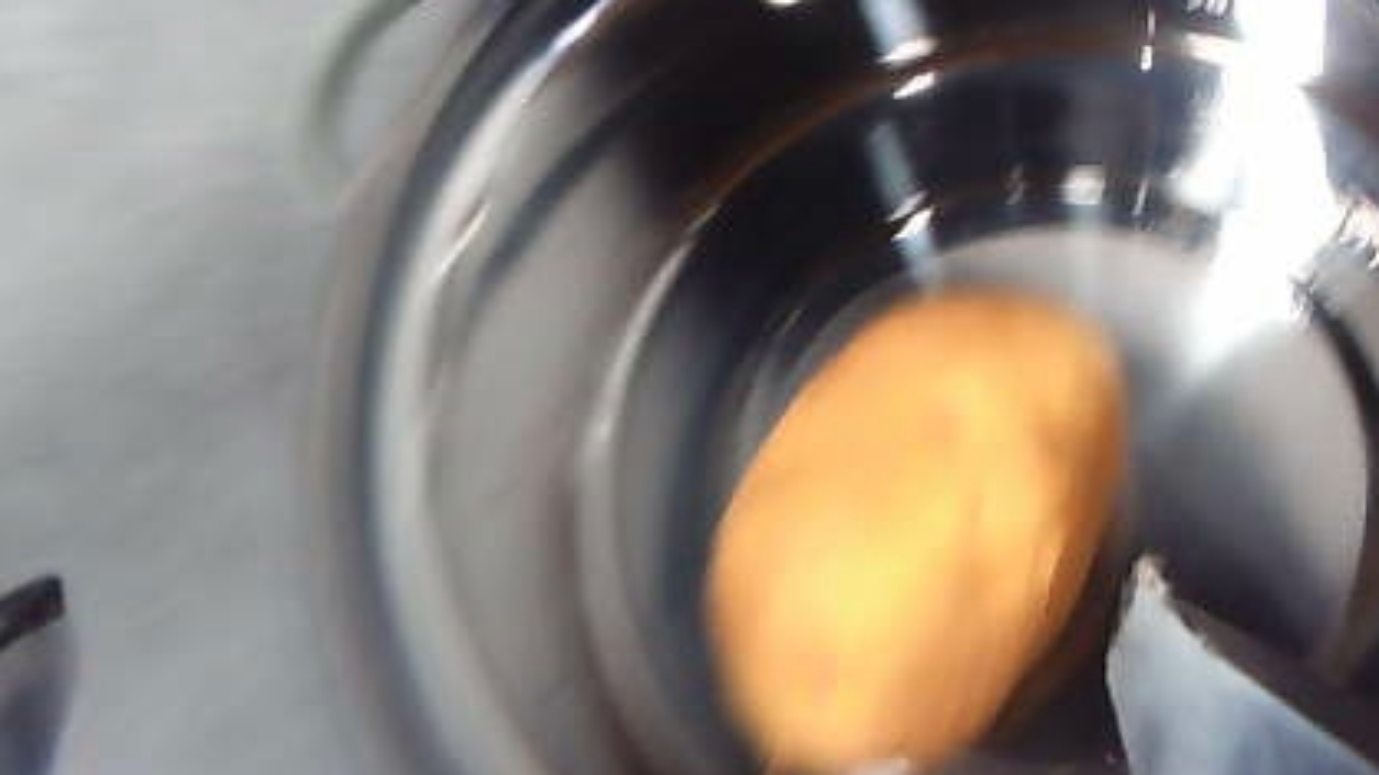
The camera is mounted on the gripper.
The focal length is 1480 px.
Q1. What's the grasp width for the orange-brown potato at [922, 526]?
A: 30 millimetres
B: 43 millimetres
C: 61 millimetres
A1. C

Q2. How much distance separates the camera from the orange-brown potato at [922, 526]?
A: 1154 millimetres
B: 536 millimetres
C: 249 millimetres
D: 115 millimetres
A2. C

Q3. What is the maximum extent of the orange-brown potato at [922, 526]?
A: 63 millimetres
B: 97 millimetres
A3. B

